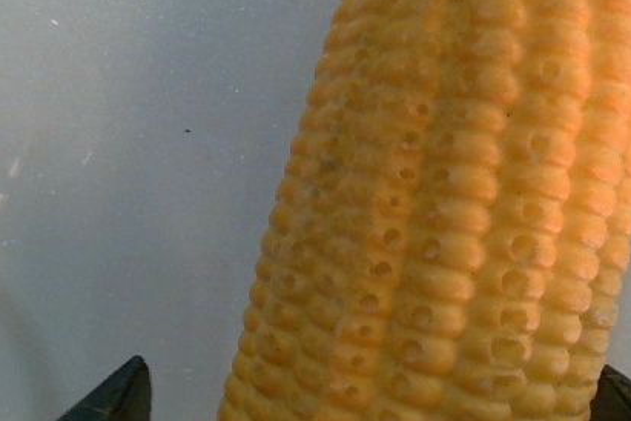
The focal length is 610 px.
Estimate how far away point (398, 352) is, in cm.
6.9
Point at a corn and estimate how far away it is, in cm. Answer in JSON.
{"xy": [412, 384], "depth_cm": 6.8}
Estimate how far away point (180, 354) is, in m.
0.121
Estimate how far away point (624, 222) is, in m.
0.073
